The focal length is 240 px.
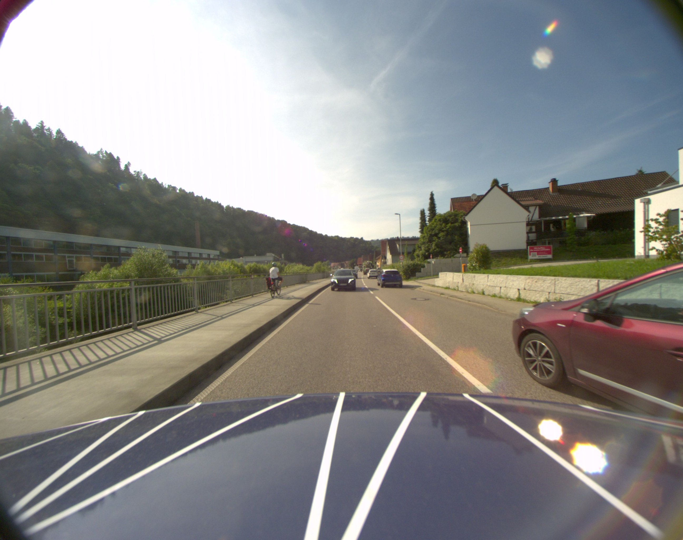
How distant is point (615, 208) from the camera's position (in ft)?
88.6

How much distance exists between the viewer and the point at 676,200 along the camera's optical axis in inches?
423

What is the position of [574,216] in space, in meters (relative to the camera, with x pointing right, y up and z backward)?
(26.66, 6.43, -27.57)

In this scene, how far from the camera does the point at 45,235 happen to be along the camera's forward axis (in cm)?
4202

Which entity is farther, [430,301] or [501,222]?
[501,222]

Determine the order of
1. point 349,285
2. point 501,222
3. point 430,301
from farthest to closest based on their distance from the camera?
point 501,222
point 349,285
point 430,301

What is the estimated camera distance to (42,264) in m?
41.7

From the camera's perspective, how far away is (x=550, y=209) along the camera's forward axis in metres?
29.5

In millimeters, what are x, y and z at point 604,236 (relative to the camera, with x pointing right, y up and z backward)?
(27903, 3820, -25560)

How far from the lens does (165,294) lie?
22.4ft

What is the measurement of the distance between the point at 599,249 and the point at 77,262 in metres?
81.4

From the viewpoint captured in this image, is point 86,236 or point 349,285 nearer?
point 349,285

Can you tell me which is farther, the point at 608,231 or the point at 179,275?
the point at 179,275

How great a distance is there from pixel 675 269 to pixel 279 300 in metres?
14.1

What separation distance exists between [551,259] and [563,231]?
240 inches

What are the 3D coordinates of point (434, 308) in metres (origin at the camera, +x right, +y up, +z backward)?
(3.93, -1.52, -10.28)

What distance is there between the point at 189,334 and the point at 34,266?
196 ft

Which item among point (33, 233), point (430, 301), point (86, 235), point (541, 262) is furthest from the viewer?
point (86, 235)

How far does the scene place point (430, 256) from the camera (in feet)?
99.1

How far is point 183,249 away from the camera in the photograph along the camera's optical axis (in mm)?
76438

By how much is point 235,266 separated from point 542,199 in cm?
6258

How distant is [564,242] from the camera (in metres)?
28.3

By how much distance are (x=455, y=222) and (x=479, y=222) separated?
2.95 m
